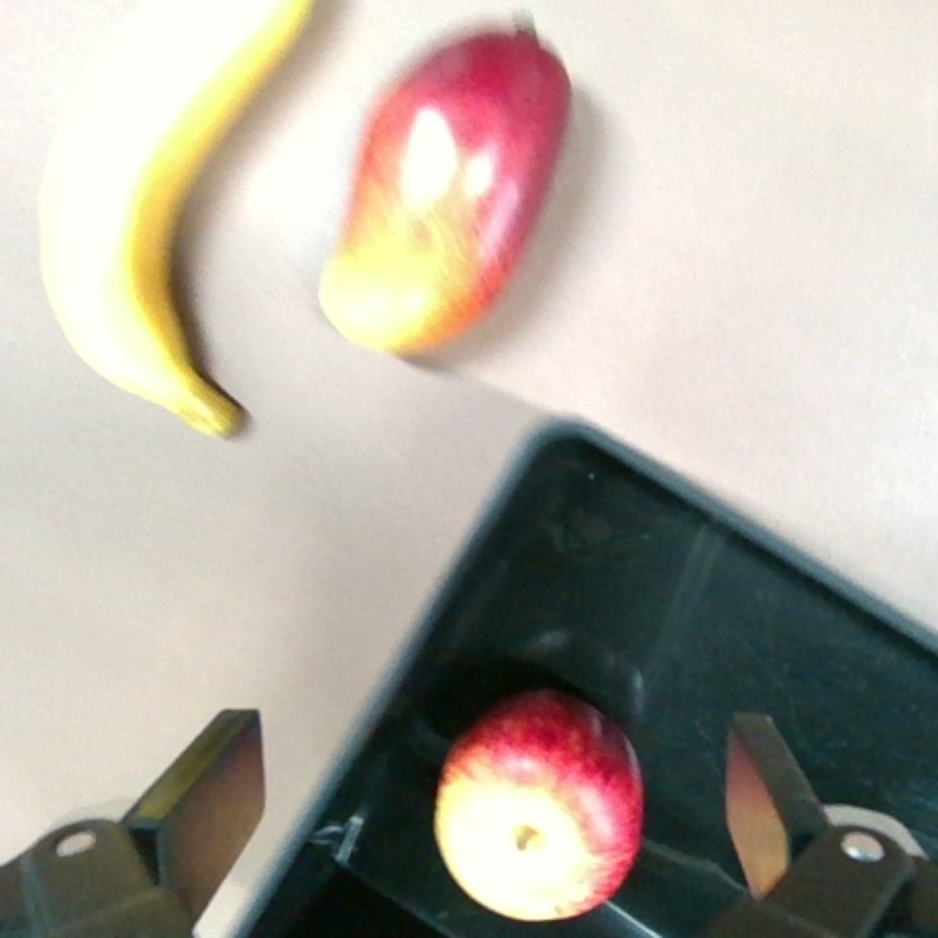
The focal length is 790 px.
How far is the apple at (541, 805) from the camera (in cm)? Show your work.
Physical span ≈ 7.1 cm
Opposite edges: (437, 805), (643, 805)
Apparent span = 643 - 437 = 206 px
Distance from the camera = focal length × physical span / apparent span = 790 × 7.1 / 206 = 27.2 cm
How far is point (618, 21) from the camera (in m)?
0.29
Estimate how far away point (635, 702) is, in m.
0.32
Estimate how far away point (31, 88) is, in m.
0.33
